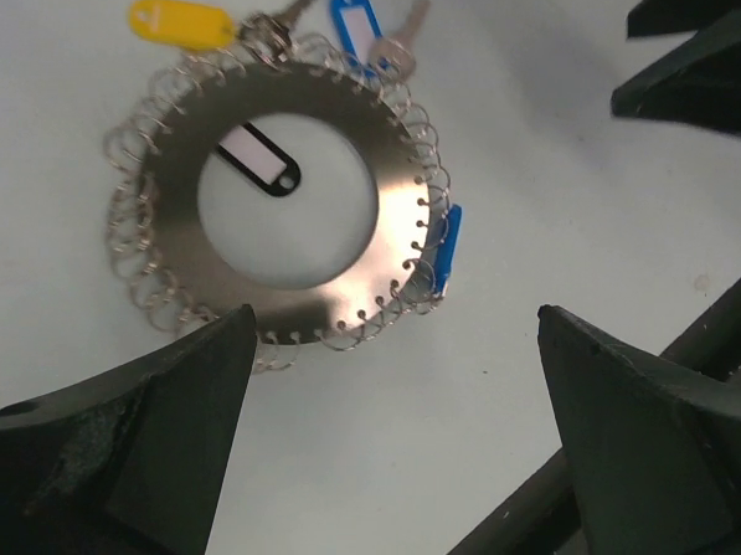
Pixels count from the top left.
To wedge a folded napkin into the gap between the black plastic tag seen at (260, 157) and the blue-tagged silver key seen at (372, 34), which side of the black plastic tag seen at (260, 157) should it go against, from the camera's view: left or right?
right
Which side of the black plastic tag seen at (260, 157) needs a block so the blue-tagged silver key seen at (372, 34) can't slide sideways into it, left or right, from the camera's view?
right
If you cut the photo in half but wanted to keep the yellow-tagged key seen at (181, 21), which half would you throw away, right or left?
right
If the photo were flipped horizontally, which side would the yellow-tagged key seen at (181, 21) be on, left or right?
right
